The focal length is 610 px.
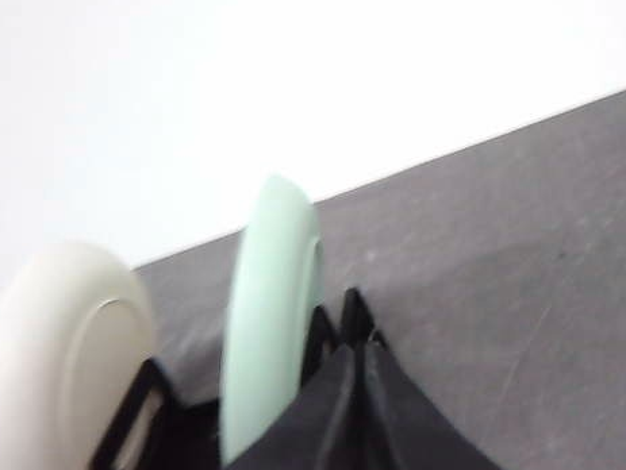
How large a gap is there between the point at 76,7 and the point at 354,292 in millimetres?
518

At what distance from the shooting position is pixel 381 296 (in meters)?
0.549

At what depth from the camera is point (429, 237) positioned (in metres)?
0.598

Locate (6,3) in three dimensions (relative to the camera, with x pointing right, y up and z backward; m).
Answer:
(-0.351, 0.267, -0.727)

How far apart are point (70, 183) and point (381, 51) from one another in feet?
1.451

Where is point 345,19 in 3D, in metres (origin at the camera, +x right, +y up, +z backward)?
(0.037, 0.245, -0.688)

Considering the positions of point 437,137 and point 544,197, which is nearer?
point 544,197

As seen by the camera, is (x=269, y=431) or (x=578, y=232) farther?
(x=578, y=232)

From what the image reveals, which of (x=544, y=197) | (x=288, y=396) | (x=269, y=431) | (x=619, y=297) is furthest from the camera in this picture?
(x=544, y=197)

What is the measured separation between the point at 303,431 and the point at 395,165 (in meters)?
0.697

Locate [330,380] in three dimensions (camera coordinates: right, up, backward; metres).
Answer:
(0.003, -0.025, -0.108)

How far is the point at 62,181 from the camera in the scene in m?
0.833

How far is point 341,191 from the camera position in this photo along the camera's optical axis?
2.612 ft

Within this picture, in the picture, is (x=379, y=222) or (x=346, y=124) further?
(x=346, y=124)

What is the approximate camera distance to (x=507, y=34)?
669 mm

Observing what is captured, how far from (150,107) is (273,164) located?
16.5cm

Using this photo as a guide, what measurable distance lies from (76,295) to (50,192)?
1.649 feet

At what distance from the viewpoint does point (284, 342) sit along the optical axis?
1.005 ft

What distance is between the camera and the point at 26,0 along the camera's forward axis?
0.723 m

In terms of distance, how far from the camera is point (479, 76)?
2.286ft

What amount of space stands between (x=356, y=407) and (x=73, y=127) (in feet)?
2.530

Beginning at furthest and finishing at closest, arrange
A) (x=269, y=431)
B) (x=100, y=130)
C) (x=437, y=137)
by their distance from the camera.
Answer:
(x=100, y=130)
(x=437, y=137)
(x=269, y=431)

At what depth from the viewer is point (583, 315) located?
415 millimetres
